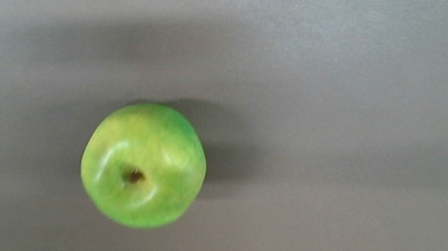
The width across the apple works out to 3.0 inches.
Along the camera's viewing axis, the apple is 9.0 inches out.
